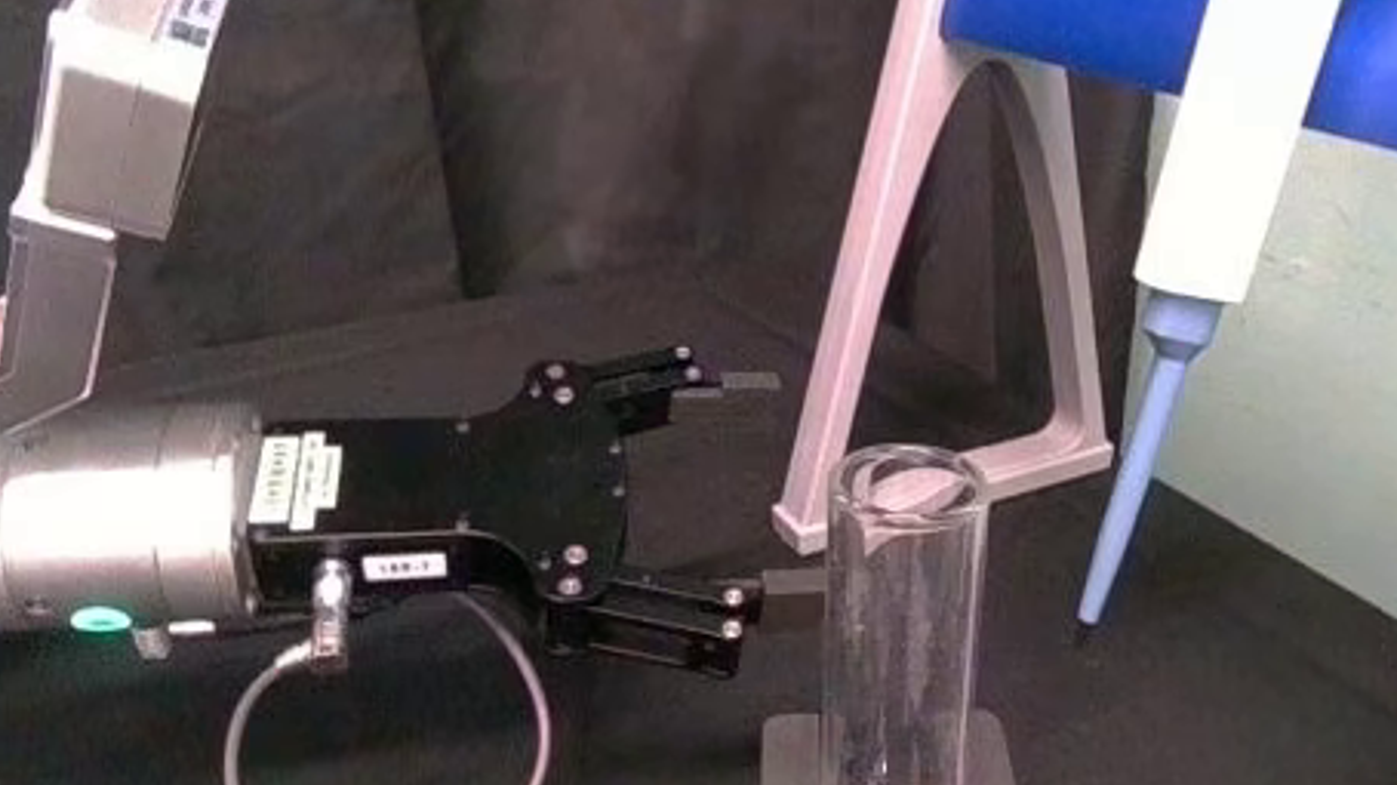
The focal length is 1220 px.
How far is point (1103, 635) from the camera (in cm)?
46.7
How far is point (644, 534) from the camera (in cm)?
51.6
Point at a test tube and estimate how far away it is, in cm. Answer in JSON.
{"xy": [875, 774], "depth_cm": 14.1}
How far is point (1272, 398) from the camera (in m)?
0.88
